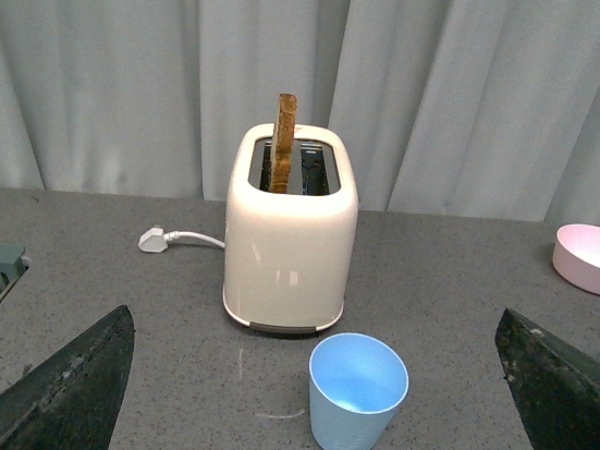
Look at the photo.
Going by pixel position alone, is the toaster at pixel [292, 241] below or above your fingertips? above
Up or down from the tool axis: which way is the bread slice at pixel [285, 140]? down
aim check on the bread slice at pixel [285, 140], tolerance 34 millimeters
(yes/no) no
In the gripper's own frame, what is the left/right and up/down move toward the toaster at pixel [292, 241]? 10 millimeters to the right; 137 millimeters down
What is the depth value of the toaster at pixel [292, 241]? 410 millimeters
